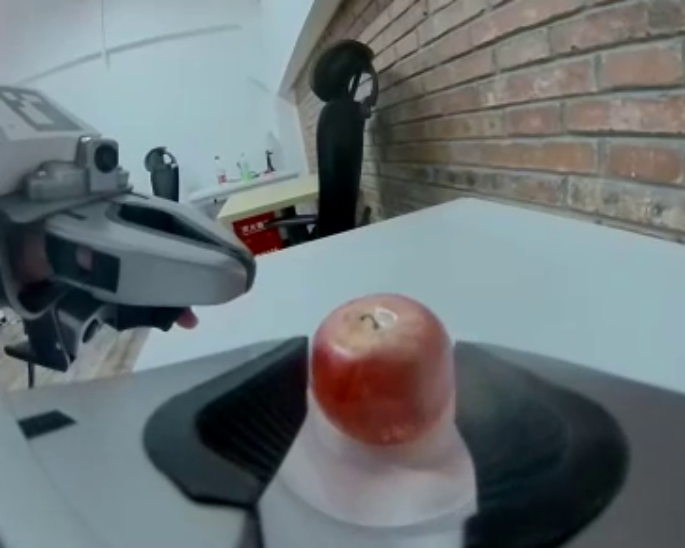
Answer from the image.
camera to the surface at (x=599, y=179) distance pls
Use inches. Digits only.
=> 11.1
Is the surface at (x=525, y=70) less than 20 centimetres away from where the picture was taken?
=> no
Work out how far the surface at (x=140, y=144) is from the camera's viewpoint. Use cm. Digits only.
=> 182.5
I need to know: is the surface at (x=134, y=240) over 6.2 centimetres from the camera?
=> yes
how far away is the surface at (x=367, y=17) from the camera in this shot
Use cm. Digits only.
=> 66.0
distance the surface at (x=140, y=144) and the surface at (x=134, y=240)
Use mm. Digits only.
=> 2424
